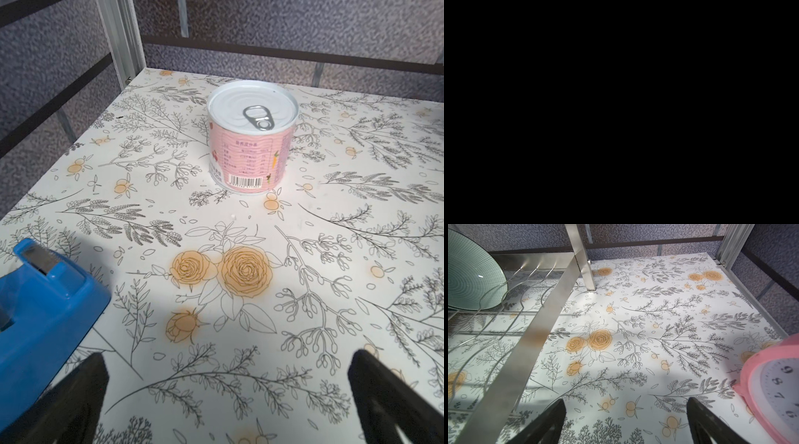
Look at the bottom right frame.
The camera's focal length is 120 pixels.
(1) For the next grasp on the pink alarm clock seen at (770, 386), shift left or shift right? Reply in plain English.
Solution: Relative to the gripper, the pink alarm clock seen at (770, 386) is on the right.
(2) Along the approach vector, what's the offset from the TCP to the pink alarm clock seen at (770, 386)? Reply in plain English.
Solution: The pink alarm clock seen at (770, 386) lies ahead of the gripper tips, along the gripper axis, by 1in.
